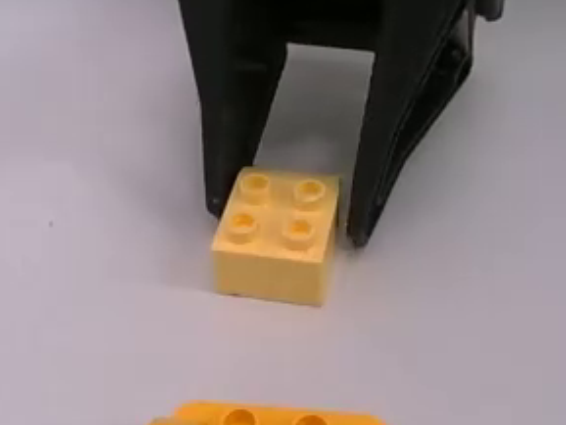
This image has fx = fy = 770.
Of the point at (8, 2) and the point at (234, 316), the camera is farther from the point at (8, 2).
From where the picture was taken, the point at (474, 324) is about 21.5 centimeters away.
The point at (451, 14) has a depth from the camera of 21.1 centimeters.
